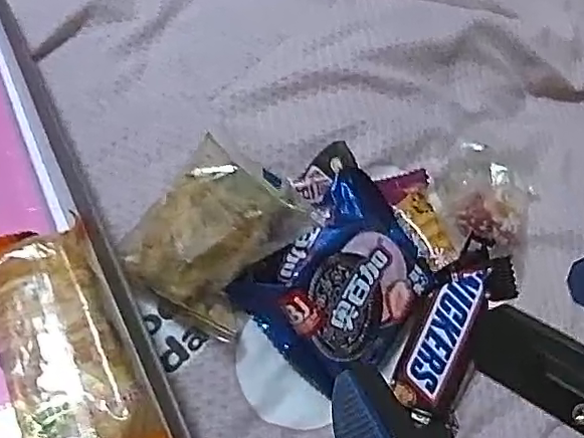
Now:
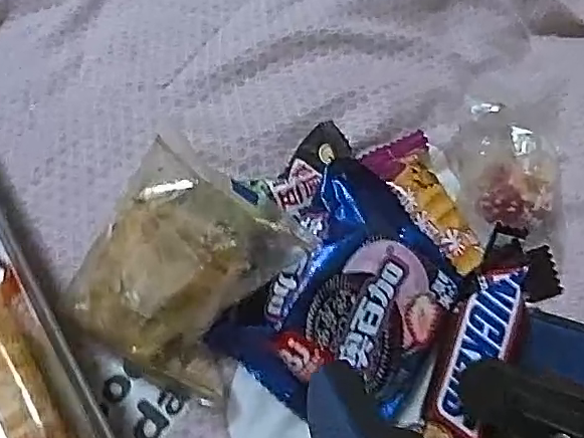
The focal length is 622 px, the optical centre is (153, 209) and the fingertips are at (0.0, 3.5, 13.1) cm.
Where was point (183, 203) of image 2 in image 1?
[224, 182]
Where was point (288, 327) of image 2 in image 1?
[296, 287]
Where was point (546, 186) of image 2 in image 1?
[514, 213]
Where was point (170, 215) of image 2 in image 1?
[213, 190]
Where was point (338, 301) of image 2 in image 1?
[335, 274]
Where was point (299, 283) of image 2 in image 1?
[307, 255]
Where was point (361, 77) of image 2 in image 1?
[373, 111]
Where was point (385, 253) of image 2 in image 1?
[375, 243]
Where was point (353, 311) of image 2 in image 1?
[346, 284]
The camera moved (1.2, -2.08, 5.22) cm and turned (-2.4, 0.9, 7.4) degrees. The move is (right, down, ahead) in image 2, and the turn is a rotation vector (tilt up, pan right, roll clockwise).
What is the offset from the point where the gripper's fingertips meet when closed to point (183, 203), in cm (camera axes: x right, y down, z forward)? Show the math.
In image 1: (224, 182)
Lens distortion: small
With the camera's turn undone = (224, 182) rotated by (2.4, -0.9, -7.4) degrees = (209, 148)
Disparity in y = 148 − 203 = -55 px
Pixels from centre = 148 − 209 = -61 px
Depth = (focal length × move down − pixels from centre × move ahead) ÷ disparity = (622 × (-2.08) − (-61) × 5.22) ÷ (-55) = (-1293.76 − (-318.42)) ÷ (-55) = -975.34 ÷ (-55) = 17.7 cm
Right of the camera = (x − centre x) × depth ÷ focal length = (183 − 153) × 17.7 ÷ 622 = 0.9 cm
Down from the camera = (y − centre y) × depth ÷ focal length = (203 − 209) × 17.7 ÷ 622 = -0.2 cm
From the fingertips = (right, down, depth) − fingertips = (0.9, -0.2, 17.7) − (0.0, 3.5, 13.1) = (0.9, -3.7, 4.6) cm
If I closed now, would that point be between the fingertips? no
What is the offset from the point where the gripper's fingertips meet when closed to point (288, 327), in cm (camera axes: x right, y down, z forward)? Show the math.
In image 1: (296, 287)
Lens distortion: small
With the camera's turn undone = (296, 287) rotated by (2.4, -0.9, -7.4) degrees = (292, 242)
Disparity in y = 242 − 327 = -85 px
Pixels from centre = 242 − 209 = 33 px
Depth = (focal length × move down − pixels from centre × move ahead) ÷ disparity = (622 × (-2.08) − 33 × 5.22) ÷ (-85) = (-1293.76 − 172.26) ÷ (-85) = -1466.02 ÷ (-85) = 17.2 cm
Right of the camera ≈ 3.9 cm
Down from the camera ≈ 3.4 cm
From the fingertips = (right, down, depth) − fingertips = (3.9, 3.4, 17.2) − (0.0, 3.5, 13.1) = (3.9, -0.1, 4.1) cm
If I closed now, would that point be between the fingertips? no
